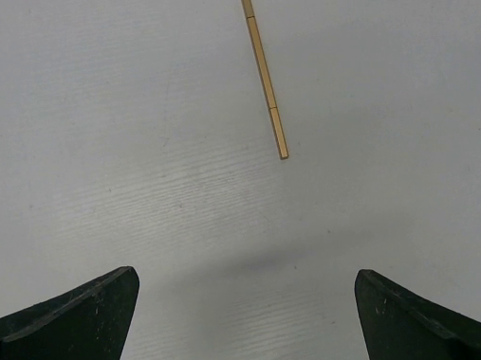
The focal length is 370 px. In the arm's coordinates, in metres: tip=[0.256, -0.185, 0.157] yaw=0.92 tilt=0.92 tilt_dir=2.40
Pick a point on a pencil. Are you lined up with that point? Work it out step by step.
Pencil: at (268, 90)
Spot straight below the gripper: (232, 260)
Gap right in the picture: about 0.027 m
Gap up in the picture: about 0.133 m
Picture right, in the arm's axes = (cos(yaw), sin(yaw)) = (cos(0.92), sin(0.92)) = (0.606, 0.796)
Picture up, in the arm's axes = (-sin(yaw), cos(yaw)) = (-0.796, 0.606)
Move = gap right * picture right + gap up * picture up = 0.027 * (0.606, 0.796) + 0.133 * (-0.796, 0.606) = (-0.090, 0.102) m
Target = tip + move = (0.256, -0.185) + (-0.090, 0.102) = (0.166, -0.083) m
Length of the move = sqrt((-0.090)^2 + 0.102^2) = 0.136 m
Lined up (within 0.02 m)? 0.136 >= 0.02, so no
